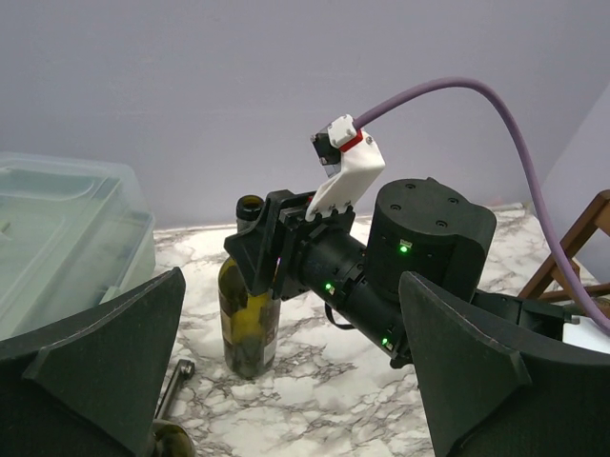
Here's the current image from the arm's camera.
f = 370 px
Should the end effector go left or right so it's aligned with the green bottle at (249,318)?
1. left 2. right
1
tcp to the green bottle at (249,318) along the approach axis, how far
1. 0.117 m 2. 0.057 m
1
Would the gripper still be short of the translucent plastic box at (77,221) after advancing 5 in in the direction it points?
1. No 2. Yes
2
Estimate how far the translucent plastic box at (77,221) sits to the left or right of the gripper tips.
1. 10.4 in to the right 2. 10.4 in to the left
2
